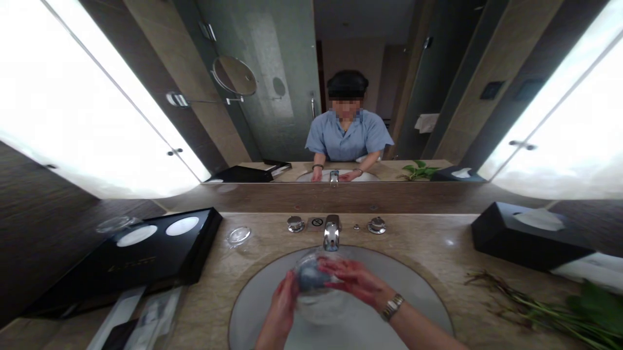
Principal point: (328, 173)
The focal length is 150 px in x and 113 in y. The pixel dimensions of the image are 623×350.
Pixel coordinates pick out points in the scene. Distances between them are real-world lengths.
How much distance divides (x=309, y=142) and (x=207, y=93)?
654 millimetres

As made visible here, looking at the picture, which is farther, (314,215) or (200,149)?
(200,149)

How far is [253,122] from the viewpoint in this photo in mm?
1459

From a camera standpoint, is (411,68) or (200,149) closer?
(200,149)

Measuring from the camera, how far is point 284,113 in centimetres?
161.2

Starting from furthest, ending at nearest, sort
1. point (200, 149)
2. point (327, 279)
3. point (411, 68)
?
point (411, 68) → point (200, 149) → point (327, 279)

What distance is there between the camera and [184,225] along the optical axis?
1.656 feet

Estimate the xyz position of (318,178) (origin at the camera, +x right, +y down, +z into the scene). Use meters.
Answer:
(-0.058, 0.034, 0.872)

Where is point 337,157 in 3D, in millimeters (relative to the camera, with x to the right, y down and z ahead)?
(59, -150, 1024)

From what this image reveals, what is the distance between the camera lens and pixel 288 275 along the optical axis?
15.11 inches

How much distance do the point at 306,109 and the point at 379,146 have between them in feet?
2.947

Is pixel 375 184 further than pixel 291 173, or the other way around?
pixel 291 173

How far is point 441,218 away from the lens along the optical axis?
22.09 inches

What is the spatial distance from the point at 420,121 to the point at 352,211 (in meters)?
1.979

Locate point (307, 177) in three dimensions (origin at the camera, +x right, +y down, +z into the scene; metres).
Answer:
(-0.131, 0.022, 0.947)

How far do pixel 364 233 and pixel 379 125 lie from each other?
72.4cm

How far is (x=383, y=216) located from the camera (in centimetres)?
58.8

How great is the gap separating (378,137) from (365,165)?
0.746 ft

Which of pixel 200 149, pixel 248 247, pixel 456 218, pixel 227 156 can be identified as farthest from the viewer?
pixel 227 156

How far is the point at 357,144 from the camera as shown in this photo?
0.902 m

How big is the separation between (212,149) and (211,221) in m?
0.609

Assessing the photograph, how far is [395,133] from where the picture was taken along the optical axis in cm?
217.3

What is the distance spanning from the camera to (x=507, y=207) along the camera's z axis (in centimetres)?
42.4
